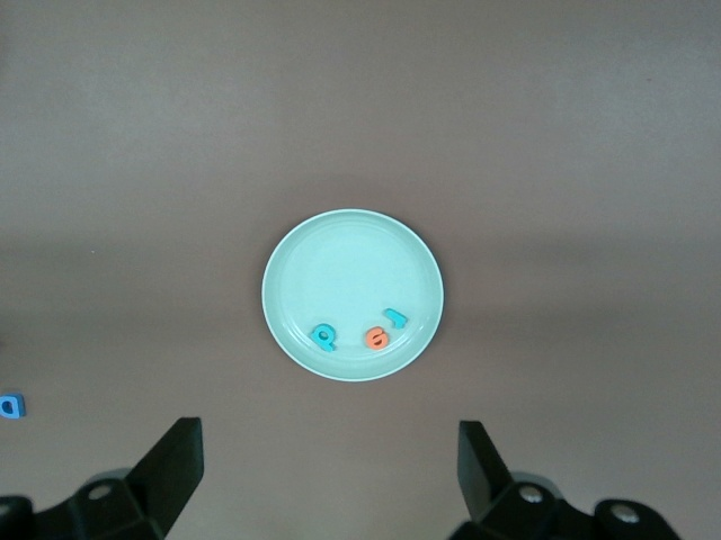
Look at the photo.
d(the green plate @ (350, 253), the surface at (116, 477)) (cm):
37.9
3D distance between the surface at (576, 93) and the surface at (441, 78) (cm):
13.8
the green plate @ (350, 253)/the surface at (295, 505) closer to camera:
green plate @ (350, 253)
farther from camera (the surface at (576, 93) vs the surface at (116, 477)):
surface at (576, 93)
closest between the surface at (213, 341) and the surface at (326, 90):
surface at (326, 90)
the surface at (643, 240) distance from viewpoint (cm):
47.3
